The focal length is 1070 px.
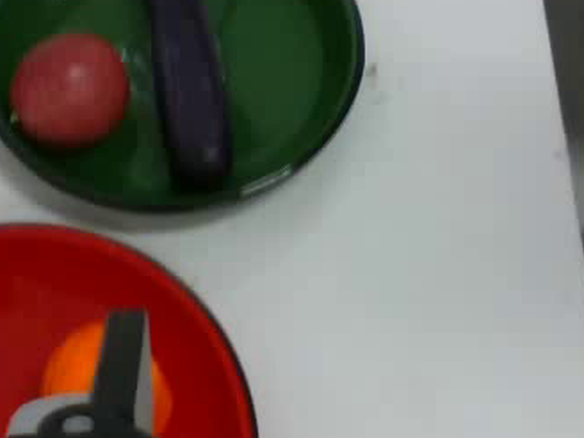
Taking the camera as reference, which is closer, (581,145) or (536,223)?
(536,223)

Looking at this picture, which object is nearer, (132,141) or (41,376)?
(41,376)

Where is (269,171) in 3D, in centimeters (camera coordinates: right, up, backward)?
(-1.2, 2.5, -57.9)

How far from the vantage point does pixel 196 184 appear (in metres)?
0.572

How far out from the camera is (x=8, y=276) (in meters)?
0.544

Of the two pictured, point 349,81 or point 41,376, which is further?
point 349,81

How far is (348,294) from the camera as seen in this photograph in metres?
0.562

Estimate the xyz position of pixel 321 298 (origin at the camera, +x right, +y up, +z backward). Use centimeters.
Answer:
(1.5, -4.1, -56.0)

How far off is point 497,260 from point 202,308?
0.163 m

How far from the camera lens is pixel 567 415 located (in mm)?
538

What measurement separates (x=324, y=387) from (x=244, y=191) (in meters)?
0.111

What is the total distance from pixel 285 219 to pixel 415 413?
0.124 m

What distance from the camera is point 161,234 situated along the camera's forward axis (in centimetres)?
57.4

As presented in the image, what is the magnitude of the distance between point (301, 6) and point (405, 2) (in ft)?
0.212

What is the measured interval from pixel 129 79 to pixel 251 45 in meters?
0.075

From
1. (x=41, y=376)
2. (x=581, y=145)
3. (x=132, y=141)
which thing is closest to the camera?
(x=41, y=376)

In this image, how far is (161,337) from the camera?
529 millimetres

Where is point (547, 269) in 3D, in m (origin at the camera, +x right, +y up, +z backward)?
(0.133, -0.026, -0.576)

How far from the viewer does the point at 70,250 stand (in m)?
0.535

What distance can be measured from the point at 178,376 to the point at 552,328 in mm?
191

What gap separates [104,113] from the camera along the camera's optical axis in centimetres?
57.7

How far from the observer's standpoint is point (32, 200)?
581mm

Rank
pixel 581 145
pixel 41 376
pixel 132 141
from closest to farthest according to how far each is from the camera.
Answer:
pixel 41 376, pixel 132 141, pixel 581 145
